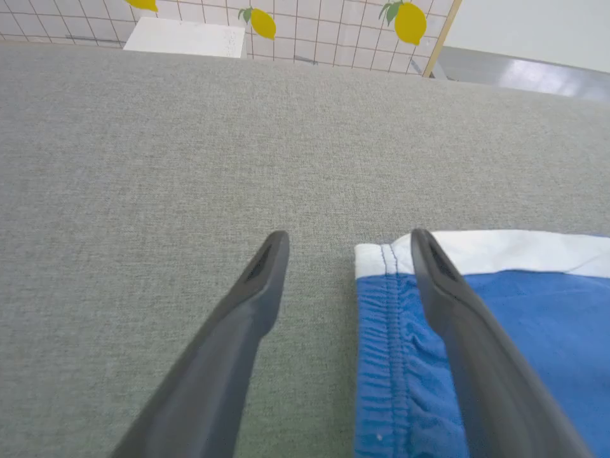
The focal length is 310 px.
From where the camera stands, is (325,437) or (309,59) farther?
(309,59)

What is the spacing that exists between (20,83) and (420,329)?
1.009 ft

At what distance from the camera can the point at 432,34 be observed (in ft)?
2.28

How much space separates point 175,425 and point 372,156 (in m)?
0.19

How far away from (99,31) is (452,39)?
92.9cm

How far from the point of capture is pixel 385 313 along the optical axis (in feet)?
0.47

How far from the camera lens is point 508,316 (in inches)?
5.61

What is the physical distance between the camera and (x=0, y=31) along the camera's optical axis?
0.68 m

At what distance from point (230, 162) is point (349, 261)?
0.316ft

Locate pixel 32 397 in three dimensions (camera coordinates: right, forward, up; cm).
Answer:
(-10.7, 12.9, -6.6)

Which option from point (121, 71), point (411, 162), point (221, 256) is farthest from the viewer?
point (121, 71)

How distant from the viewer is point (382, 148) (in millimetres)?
219

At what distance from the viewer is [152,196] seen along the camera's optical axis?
0.18 metres

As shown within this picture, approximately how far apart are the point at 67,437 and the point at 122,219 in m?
0.10

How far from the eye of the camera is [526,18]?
81.6 centimetres

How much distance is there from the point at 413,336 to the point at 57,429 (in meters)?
0.15

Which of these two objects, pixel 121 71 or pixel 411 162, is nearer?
pixel 411 162

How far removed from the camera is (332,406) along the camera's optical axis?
0.13m

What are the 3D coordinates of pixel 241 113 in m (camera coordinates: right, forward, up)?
(-0.046, 0.226, 0.084)

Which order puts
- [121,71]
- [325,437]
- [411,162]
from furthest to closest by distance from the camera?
[121,71] → [411,162] → [325,437]

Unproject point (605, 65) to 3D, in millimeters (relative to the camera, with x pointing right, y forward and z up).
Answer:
(1062, 938, 578)

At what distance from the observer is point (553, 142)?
0.825 feet

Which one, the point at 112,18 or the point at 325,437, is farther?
the point at 112,18
